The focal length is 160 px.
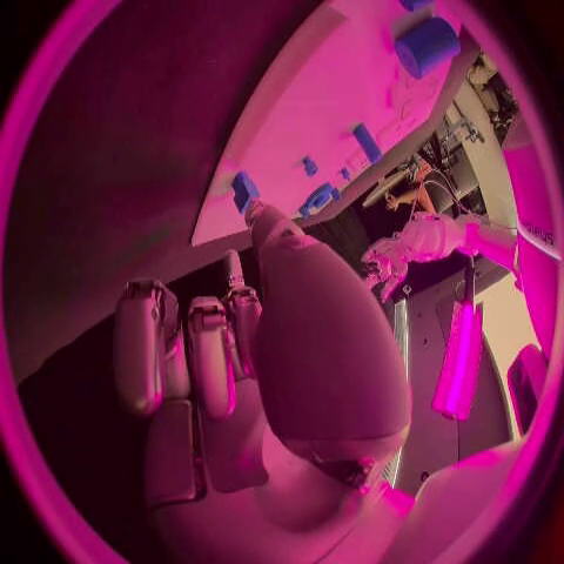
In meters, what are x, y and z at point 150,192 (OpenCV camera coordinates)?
(-0.095, -0.054, 0.089)

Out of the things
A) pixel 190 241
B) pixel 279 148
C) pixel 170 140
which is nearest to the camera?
pixel 170 140

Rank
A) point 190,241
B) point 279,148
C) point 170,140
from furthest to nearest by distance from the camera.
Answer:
point 190,241, point 279,148, point 170,140

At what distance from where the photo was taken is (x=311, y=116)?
0.315ft

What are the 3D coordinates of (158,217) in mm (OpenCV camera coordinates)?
(-109, -47, 116)

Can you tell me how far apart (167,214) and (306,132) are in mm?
136

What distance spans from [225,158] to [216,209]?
0.06 m

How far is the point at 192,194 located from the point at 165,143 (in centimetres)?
5.4

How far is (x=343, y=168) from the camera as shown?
0.26 metres

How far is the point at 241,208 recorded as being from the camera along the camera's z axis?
13.3 centimetres

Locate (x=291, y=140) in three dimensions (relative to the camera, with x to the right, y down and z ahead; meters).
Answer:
(0.012, -0.095, 0.113)

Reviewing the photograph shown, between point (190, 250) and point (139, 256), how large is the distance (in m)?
0.08

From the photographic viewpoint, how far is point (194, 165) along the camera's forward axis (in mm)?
99

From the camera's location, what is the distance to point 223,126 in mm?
86

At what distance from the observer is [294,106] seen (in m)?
0.08

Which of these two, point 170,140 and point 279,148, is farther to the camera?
point 279,148

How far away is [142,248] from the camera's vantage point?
0.13m

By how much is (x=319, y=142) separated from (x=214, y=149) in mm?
100

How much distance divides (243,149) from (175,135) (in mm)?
49

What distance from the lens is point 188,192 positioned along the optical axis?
0.12 m

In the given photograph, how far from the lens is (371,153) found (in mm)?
132

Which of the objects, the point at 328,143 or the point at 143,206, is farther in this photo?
the point at 328,143
